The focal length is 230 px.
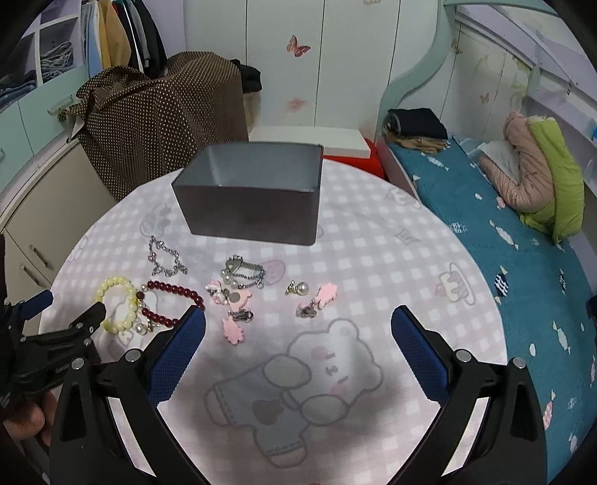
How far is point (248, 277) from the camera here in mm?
207

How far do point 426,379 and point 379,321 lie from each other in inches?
4.51

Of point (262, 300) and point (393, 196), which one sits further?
point (393, 196)

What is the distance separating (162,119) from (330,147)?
0.78 meters

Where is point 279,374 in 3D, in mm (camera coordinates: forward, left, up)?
(151, 14, -97)

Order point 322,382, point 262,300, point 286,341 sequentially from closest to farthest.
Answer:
point 322,382, point 286,341, point 262,300

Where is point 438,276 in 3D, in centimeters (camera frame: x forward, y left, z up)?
(20.6, -14.5, -3.4)

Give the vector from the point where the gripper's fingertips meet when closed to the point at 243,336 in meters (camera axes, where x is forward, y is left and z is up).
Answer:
(0.038, 0.044, -0.037)

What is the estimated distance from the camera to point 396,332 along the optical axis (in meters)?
0.10

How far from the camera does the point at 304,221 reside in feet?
0.68

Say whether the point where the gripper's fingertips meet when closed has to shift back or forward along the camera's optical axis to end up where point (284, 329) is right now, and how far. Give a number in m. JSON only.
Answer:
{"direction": "forward", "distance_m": 0.046}

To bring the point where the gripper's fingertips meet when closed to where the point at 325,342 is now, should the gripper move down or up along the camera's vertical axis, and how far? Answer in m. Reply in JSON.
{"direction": "down", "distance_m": 0.041}

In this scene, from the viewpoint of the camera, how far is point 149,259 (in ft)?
0.71

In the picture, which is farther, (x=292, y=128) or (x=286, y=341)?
(x=292, y=128)

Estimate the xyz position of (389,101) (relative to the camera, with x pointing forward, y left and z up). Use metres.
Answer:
(1.050, -0.516, 0.801)

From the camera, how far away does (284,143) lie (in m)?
0.24

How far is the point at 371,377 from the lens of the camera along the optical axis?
14.7cm

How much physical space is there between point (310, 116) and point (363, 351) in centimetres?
131.6

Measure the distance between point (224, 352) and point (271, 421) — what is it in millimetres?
65

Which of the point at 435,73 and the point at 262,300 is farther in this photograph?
the point at 435,73

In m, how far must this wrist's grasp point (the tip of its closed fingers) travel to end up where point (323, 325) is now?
0.06

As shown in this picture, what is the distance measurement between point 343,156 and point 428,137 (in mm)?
473

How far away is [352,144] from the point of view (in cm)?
107.3

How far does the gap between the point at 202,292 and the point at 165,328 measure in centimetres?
4.9

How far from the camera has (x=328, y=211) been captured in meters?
0.27

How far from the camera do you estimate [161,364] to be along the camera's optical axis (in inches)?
2.50

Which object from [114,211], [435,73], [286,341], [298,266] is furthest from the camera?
[435,73]
